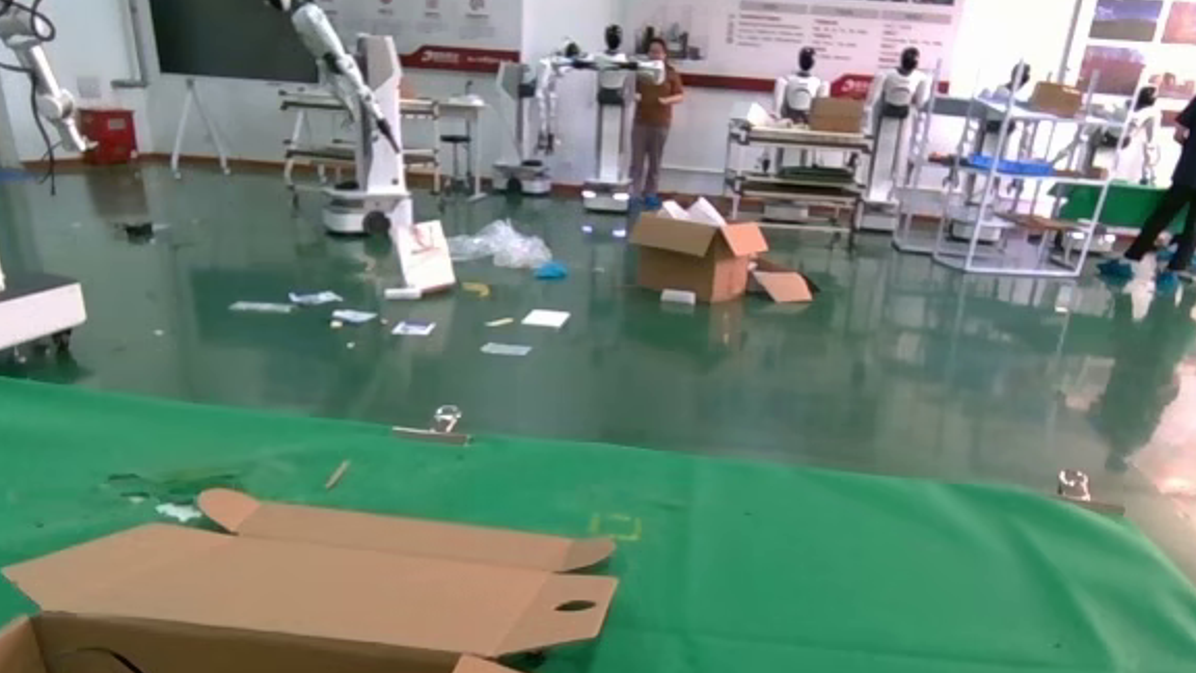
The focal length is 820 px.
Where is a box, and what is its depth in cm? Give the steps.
Location: (686, 254)
Opposite edges: (639, 254), (748, 264)
Size in the image = sqrt((748 - 639)**2 + (264 - 254)**2) = 109 px
True size ~ 55.9 cm
Depth = focal length * true size / size in the image = 820 * 55.9 / 109 = 420.5 cm
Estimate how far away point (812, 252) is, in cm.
504.3
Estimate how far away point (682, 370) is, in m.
3.225
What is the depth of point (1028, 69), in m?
4.977
